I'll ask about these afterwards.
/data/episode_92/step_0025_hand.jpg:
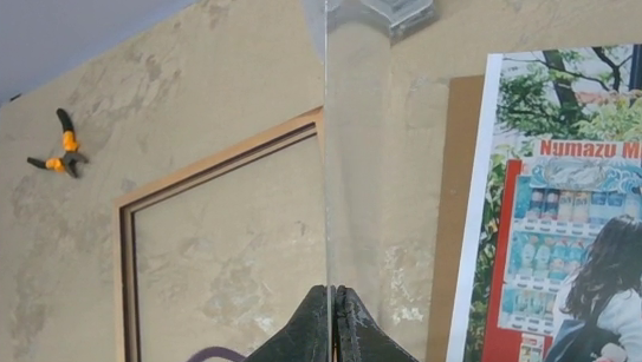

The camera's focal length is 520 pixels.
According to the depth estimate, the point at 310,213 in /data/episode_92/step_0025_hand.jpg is 55.1 cm from the camera.
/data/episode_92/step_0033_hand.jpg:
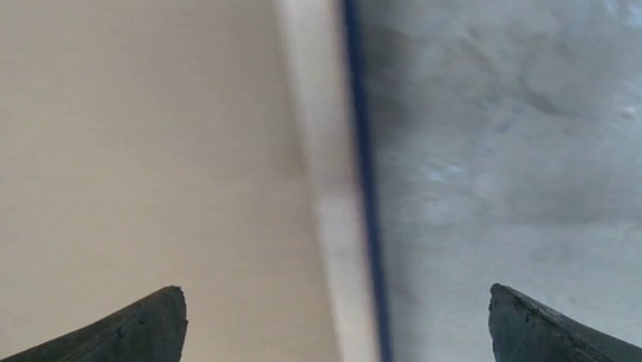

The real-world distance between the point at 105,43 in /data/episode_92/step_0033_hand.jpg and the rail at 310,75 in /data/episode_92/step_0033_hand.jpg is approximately 7.3 cm.
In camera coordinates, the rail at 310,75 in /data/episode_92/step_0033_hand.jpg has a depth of 16.1 cm.
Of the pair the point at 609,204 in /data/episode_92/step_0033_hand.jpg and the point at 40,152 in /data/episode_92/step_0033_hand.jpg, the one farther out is the point at 40,152 in /data/episode_92/step_0033_hand.jpg.
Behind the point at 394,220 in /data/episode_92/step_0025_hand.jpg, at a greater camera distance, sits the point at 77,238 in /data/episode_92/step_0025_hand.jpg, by 24.5 cm.
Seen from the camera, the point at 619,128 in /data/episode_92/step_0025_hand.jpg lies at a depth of 41.5 cm.
